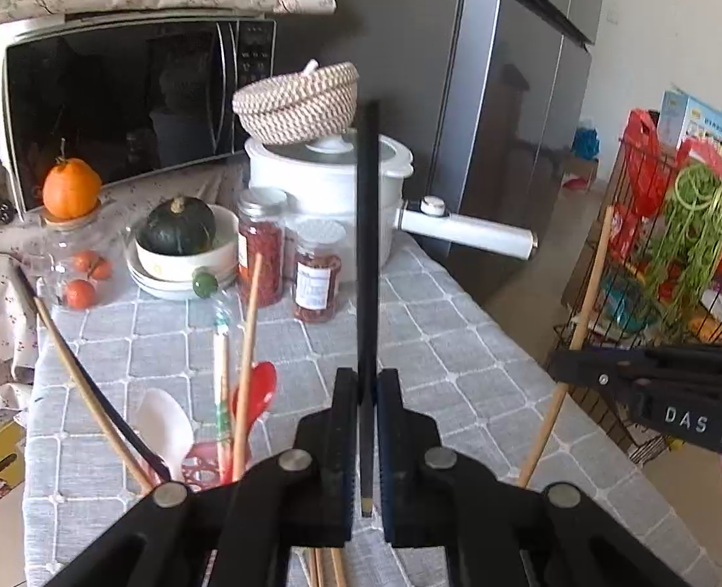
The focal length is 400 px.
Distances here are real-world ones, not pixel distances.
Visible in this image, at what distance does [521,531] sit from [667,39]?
2.934 meters

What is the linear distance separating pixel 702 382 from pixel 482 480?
5.07 inches

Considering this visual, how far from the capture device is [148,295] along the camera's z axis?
1.618 ft

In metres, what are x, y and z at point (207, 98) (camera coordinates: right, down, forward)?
(-0.247, -0.310, 0.557)

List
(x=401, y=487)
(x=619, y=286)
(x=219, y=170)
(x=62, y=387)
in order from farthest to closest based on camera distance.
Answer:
(x=219, y=170) > (x=619, y=286) > (x=62, y=387) > (x=401, y=487)

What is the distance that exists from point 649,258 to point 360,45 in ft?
2.073

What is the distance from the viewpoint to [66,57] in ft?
1.140

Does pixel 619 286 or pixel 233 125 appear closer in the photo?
pixel 619 286

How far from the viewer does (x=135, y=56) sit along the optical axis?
0.426 m

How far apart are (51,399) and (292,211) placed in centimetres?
36.6

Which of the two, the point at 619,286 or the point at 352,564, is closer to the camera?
the point at 352,564

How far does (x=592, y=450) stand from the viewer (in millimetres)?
362

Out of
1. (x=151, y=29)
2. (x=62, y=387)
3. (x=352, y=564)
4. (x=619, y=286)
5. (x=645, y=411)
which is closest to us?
(x=645, y=411)

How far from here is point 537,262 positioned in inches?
54.51

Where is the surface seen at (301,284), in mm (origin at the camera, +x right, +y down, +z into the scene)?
(-70, -11, 469)

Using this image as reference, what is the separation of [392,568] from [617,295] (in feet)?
1.719

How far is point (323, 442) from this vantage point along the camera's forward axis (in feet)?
0.273

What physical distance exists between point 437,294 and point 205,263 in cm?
32.4

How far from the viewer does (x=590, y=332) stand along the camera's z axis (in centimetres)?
62.7

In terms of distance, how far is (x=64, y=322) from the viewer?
16.49 inches

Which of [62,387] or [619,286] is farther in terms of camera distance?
[619,286]

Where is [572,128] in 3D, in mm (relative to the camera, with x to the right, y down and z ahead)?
(693, -536, 1103)

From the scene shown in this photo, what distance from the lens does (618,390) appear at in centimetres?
15.4
